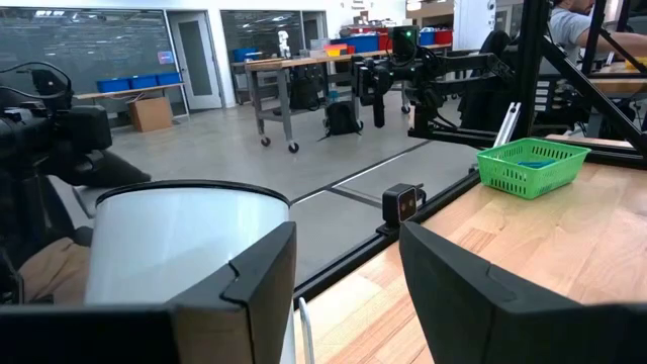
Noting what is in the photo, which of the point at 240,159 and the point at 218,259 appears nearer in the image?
the point at 218,259

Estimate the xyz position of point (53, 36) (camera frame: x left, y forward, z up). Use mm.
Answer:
(3398, 4116, 1792)

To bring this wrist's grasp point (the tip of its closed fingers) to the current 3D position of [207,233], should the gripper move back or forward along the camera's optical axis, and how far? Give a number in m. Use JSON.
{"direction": "forward", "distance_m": 0.031}

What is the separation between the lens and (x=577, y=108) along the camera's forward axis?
5.649 ft

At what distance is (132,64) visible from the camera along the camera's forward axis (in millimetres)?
4604

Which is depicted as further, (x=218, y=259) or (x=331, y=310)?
(x=331, y=310)

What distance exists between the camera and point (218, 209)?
0.477 ft

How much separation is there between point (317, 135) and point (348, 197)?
6.392 ft

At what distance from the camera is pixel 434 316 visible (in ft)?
0.265

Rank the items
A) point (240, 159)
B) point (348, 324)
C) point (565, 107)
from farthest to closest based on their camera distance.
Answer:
1. point (240, 159)
2. point (565, 107)
3. point (348, 324)

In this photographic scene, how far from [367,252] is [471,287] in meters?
0.363

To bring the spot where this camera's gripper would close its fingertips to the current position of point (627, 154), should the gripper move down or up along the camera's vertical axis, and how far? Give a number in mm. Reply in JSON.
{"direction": "up", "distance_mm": 64}

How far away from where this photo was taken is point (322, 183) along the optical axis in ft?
9.435

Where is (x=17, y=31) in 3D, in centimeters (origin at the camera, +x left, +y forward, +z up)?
(367.8, 395.2, 177.5)

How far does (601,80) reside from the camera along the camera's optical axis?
5.093ft

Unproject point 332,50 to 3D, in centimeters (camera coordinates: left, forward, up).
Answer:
(-11.9, 394.6, 155.1)

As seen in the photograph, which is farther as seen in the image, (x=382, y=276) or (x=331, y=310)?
(x=382, y=276)

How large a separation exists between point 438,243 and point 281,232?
0.043 metres

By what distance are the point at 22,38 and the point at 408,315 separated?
5550mm

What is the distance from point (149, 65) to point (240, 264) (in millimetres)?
5502

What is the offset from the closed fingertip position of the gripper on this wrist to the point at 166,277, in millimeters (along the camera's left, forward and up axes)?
(73, 22, -21)

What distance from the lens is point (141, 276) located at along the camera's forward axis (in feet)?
0.432

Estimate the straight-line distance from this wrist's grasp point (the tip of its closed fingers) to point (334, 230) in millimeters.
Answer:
2046

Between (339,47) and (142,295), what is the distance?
165.39 inches

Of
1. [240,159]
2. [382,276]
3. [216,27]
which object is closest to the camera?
[382,276]

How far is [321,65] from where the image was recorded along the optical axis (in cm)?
415.5

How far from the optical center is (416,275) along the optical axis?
0.091 m
